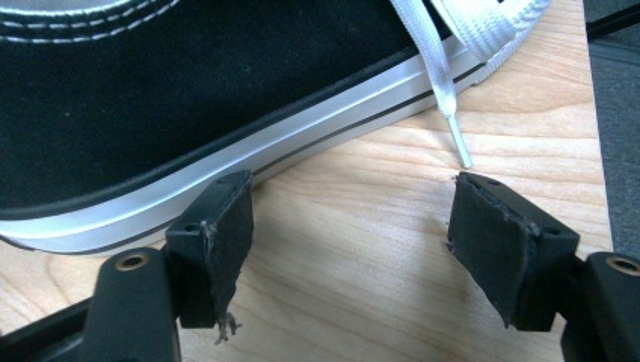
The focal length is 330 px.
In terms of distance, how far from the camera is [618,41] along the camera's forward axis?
3.598 ft

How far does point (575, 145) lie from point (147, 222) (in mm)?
152

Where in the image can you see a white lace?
[441, 83]

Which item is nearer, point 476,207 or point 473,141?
point 476,207

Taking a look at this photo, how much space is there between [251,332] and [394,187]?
2.58 inches

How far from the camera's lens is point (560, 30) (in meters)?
0.157

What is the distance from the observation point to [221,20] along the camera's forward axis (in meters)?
0.078

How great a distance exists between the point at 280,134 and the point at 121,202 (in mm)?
46

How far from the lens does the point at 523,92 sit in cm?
13.8

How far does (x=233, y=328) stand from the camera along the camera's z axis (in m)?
0.093

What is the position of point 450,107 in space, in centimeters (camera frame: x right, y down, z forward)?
(4.5, -2.5, 11.2)

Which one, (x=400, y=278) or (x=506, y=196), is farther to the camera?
(x=400, y=278)

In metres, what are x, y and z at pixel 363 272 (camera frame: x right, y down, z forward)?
(0.013, 0.028, 0.102)

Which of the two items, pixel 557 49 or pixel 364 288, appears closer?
pixel 364 288

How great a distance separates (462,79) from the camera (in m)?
0.126

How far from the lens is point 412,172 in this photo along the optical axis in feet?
0.390

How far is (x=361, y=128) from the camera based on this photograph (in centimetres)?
12.2

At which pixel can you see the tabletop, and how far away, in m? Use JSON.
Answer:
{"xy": [363, 249], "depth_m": 0.105}

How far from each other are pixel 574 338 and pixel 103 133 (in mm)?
105
